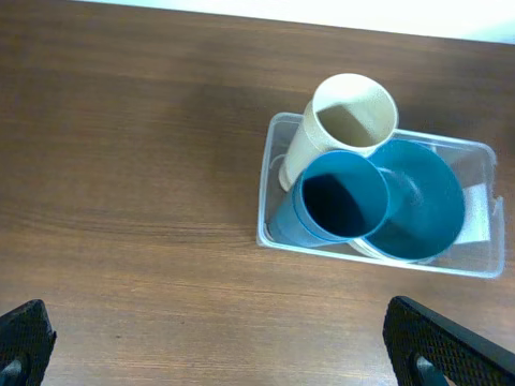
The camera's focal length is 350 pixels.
(1) What's the straight-line gap from fingertip to the blue cup @ (334, 205)?
Solution: approx. 37.7 cm
